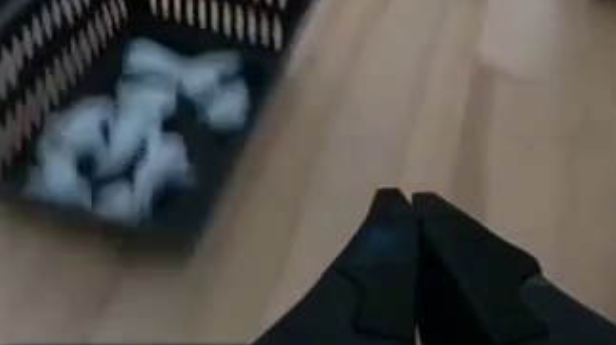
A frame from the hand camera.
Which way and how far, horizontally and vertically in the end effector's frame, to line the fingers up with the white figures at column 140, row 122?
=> 11.2 cm left, 4.0 cm down
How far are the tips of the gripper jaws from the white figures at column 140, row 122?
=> 19.8 cm
